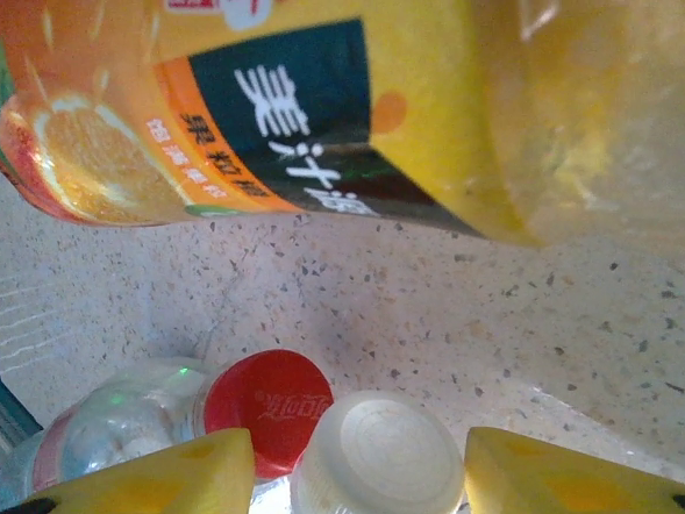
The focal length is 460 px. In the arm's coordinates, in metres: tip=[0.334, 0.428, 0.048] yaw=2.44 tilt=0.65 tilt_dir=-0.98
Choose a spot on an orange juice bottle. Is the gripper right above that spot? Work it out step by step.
Orange juice bottle: pixel (269, 102)
Where the gripper would land: (358, 450)
Error right in the picture ≈ 0.008 m, ignoring height (the point only appears left of the landing spot because of the viewpoint)
Error up in the picture ≈ 0.065 m
Picture right, in the arm's axes = (cos(yaw), sin(yaw)) = (cos(2.44), sin(2.44)) = (-0.764, 0.645)
Picture up, in the arm's axes = (-sin(yaw), cos(yaw)) = (-0.645, -0.764)
Move = error right × picture right + error up × picture up = 0.008 × (-0.764, 0.645) + 0.065 × (-0.645, -0.764) = (-0.048, -0.045) m
New position = tip + move = (0.334, 0.428) + (-0.048, -0.045) = (0.286, 0.383) m
Distance to move = √((-0.048)² + (-0.045)²) = 0.066 m
Lined up (within 0.02 m)? 0.066 ≥ 0.02, so no
